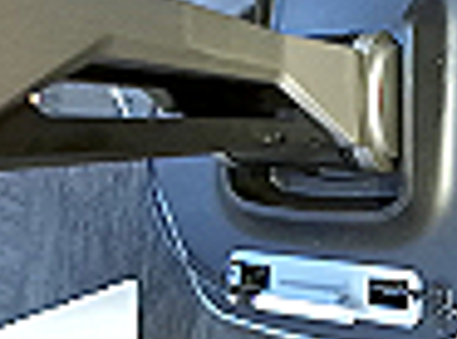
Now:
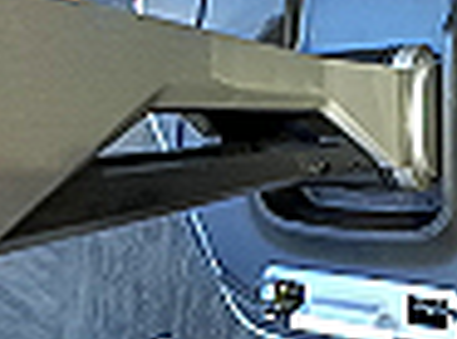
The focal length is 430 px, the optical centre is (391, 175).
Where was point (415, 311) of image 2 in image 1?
[375, 292]
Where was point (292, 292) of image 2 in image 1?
[257, 276]
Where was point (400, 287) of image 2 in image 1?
[361, 267]
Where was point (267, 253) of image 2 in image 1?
[233, 237]
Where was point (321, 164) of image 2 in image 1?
[277, 135]
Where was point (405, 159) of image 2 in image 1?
[365, 140]
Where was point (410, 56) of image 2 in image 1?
[370, 40]
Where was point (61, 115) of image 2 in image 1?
[5, 42]
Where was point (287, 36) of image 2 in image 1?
[257, 25]
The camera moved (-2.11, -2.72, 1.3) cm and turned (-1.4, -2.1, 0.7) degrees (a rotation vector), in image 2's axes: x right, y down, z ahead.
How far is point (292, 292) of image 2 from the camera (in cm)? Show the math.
Match in image 1: (257, 276)
Lens distortion: small
Without the rotation = (257, 276) rotated by (1.4, 2.1, -0.7) degrees = (276, 265)
Disparity in y = 265 - 292 = -27 px
Pixels from centre = 265 - 175 = 90 px
Depth = (focal length * move down - pixels from centre * move ahead) / disparity = (430 * (-2.72) - 90 * 1.3) / (-27) = (-1169.6 - 117) / (-27) = -1286.6 / (-27) = 47.7 cm
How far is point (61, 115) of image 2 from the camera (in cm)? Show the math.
Match in image 1: (5, 42)
Lens distortion: small
Without the rotation = (5, 42) rotated by (1.4, 2.1, -0.7) degrees = (28, 39)
Disparity in y = 39 - 115 = -76 px
Pixels from centre = 39 - 175 = -136 px
Depth = (focal length * move down - pixels from centre * move ahead) / disparity = (430 * (-2.72) - (-136) * 1.3) / (-76) = (-1169.6 - (-176.8)) / (-76) = -992.8 / (-76) = 13.1 cm
